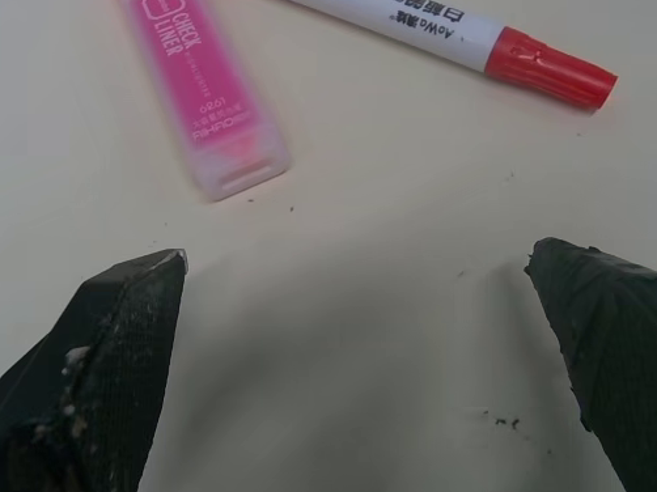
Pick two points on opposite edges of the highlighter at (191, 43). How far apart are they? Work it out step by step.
Actual size ~ 2.1 cm
Edges: (148, 64), (219, 30)
Size in pixels = sqrt((219 - 148)**2 + (64 - 30)**2) = 79 px
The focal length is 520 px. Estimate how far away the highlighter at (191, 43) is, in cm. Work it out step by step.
Depth = focal length * actual size / size in pixels = 520 * 2.1 / 79 = 13.8 cm
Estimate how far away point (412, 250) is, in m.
0.126
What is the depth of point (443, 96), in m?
0.146
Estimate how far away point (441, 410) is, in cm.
11.0
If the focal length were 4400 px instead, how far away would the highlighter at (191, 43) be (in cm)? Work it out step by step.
Depth = focal length * actual size / size in pixels = 4400 * 2.1 / 79 = 117.0 cm
